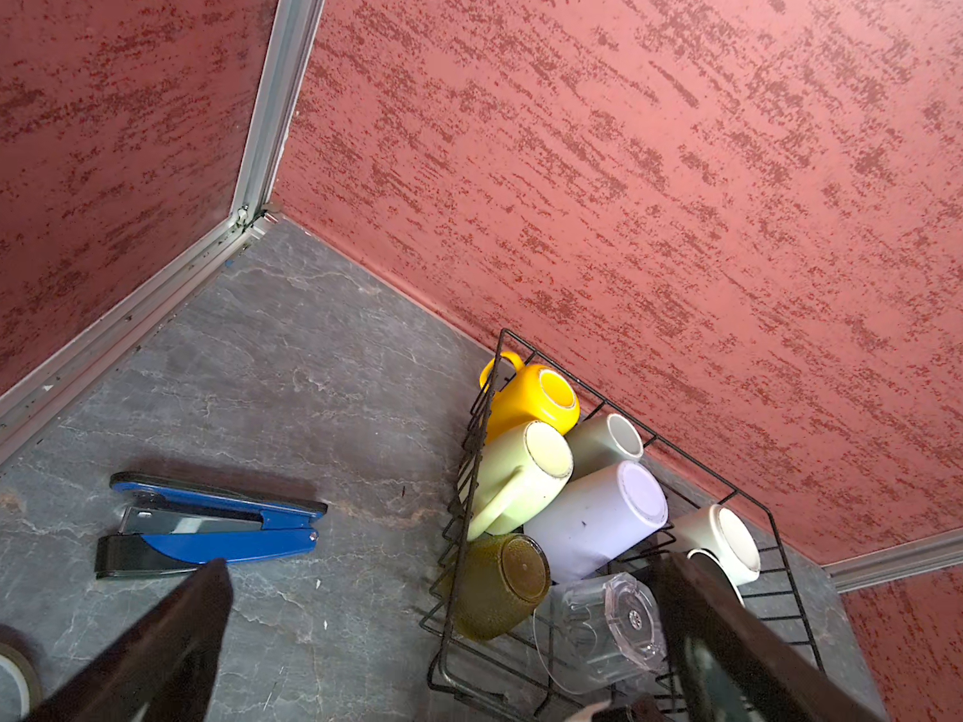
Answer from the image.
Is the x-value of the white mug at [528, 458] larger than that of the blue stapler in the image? Yes
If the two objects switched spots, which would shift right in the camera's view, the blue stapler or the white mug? The blue stapler
